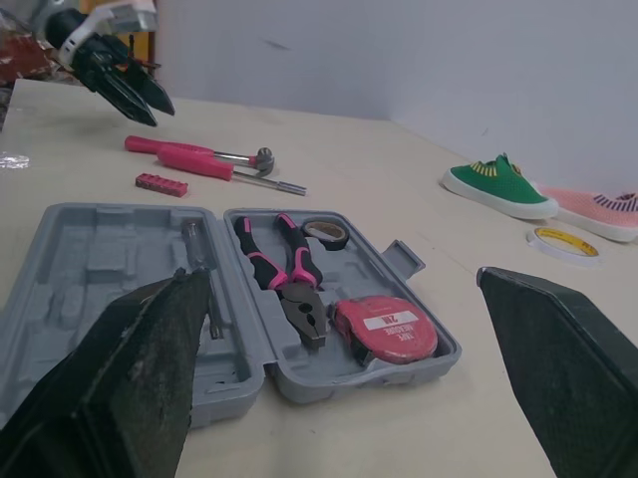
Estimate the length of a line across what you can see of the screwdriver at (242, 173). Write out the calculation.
Physical span ≈ 16.6 cm
Edge pixels: (157, 153), (305, 189)
Span in the image = √((305 - 157)² + (189 - 153)²) = 152 px
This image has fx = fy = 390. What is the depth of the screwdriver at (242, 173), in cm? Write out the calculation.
Distance from the camera = focal length × physical span / span in the image = 390 × 16.6 / 152 = 42.6 cm
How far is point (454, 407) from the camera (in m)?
0.227
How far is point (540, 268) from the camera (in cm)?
42.7
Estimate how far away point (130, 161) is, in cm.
42.8
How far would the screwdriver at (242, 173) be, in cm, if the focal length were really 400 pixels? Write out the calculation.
Distance from the camera = focal length × physical span / span in the image = 400 × 16.6 / 152 = 43.7 cm
